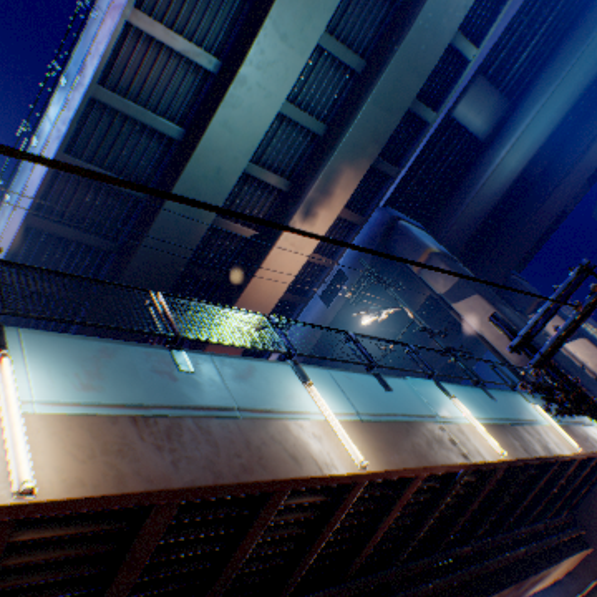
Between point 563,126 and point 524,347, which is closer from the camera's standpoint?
point 524,347

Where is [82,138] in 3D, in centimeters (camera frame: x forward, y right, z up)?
(1863, -728, 544)

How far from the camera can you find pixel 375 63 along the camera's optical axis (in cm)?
2088

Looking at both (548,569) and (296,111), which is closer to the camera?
(548,569)

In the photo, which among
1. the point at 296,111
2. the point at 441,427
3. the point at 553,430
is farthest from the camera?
the point at 296,111

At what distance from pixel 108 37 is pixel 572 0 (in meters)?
23.2

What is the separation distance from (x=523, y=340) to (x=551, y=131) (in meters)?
25.9

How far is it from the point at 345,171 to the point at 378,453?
15.7 meters

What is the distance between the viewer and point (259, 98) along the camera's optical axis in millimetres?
18725

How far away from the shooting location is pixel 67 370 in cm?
673

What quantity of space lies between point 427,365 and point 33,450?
32.7 ft

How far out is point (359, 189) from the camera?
1017 inches

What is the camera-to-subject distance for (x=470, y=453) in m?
11.1

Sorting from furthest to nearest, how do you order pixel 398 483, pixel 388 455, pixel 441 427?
pixel 441 427 > pixel 398 483 > pixel 388 455

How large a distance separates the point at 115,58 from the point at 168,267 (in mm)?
7601

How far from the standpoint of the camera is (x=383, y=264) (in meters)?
29.3

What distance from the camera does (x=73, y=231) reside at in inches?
796

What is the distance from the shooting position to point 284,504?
826cm

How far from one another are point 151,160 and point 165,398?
585 inches

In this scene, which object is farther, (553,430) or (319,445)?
(553,430)

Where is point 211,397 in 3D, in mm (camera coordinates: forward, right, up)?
(7834, -1236, -1438)

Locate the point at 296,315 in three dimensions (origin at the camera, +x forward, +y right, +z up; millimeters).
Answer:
(29244, -37, -969)

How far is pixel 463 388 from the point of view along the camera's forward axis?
14098 mm
